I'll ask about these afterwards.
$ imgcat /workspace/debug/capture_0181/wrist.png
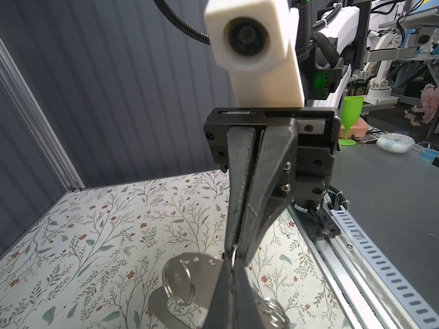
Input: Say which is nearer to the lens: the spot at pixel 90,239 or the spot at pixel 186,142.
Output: The spot at pixel 90,239
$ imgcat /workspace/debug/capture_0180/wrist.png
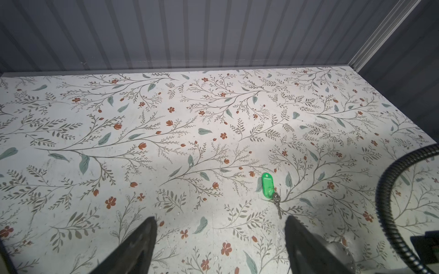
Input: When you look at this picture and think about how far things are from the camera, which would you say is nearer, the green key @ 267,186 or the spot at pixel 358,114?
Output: The green key @ 267,186
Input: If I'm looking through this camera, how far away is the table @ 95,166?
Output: 280 millimeters
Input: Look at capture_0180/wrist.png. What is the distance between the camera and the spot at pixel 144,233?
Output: 79 millimeters
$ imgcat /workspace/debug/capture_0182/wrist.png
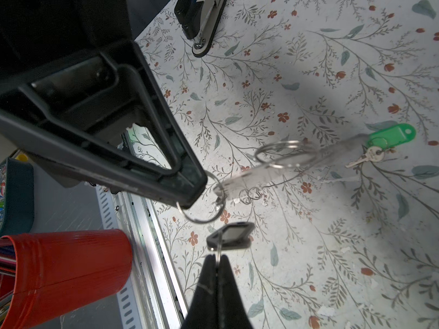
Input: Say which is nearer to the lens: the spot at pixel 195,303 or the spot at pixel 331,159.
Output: The spot at pixel 195,303
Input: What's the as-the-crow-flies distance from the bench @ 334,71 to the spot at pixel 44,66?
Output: 322 millimeters
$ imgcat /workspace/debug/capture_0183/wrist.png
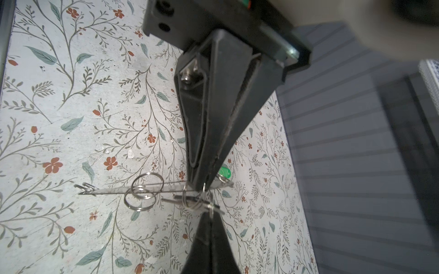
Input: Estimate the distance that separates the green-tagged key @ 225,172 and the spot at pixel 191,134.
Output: 285 millimeters
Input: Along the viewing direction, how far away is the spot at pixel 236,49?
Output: 72 millimeters
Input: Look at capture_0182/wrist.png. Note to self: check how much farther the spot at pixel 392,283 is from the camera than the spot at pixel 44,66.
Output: 126 millimeters
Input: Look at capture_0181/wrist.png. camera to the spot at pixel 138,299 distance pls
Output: 348 millimeters
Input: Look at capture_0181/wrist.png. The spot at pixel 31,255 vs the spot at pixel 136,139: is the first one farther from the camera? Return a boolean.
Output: False
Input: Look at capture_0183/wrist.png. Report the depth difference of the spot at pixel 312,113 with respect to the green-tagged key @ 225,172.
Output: 212 millimeters
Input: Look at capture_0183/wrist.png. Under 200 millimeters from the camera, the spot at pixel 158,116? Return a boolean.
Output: False
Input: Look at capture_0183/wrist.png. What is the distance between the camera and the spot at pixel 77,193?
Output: 208 millimeters
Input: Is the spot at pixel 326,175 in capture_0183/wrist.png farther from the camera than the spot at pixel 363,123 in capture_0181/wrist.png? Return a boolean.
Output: False
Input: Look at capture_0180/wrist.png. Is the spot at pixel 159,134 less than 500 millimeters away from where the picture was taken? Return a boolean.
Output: True
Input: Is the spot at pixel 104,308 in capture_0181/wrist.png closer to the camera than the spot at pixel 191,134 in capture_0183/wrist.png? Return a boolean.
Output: False
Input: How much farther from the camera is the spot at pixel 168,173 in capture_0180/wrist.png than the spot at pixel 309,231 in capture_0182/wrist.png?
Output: 52 millimeters
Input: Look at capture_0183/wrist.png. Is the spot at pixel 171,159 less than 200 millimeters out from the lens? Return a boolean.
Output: False
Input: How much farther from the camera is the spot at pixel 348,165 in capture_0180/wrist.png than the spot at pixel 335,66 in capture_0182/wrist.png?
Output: 84 millimeters
